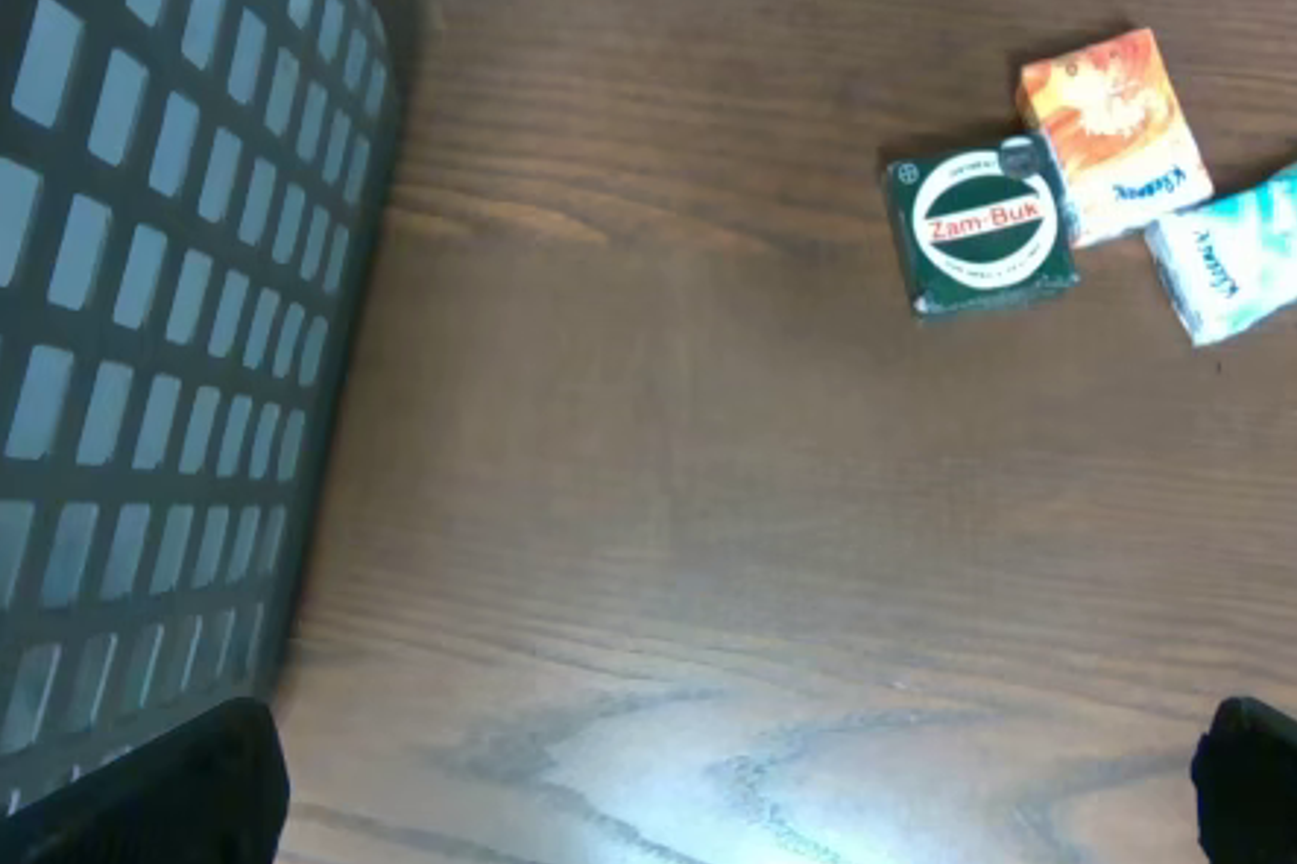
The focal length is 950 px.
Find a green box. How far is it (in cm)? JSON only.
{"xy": [979, 197], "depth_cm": 37.3}
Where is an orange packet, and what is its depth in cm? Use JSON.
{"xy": [1096, 95], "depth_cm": 37.2}
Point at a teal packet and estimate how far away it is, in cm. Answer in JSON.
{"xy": [1280, 241], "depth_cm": 35.4}
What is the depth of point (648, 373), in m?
0.398
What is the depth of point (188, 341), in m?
0.269
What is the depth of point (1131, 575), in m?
0.376
